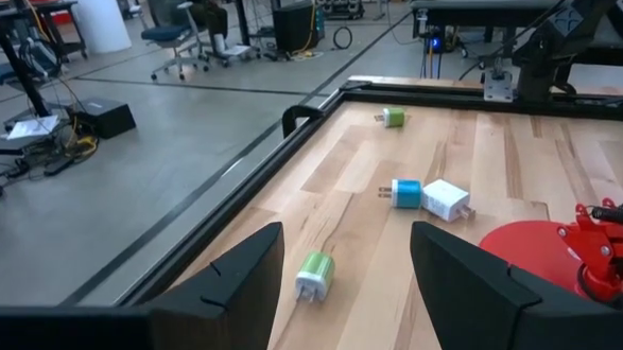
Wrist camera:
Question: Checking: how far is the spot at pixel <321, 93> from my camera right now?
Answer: 319.6cm.

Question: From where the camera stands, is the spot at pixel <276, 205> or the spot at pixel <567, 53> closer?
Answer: The spot at pixel <276, 205>.

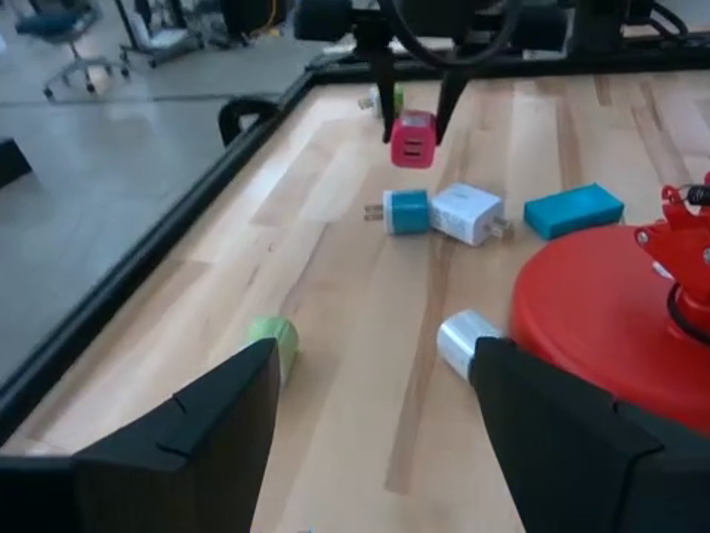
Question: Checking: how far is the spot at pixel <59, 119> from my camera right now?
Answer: 323.7cm.

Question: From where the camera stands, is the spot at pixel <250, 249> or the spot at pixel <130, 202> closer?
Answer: The spot at pixel <250, 249>.

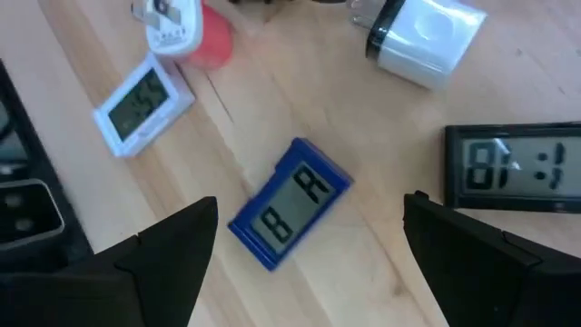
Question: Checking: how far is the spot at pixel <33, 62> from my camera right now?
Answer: 23.1cm.

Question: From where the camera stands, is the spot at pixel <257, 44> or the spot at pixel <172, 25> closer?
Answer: The spot at pixel <172, 25>.

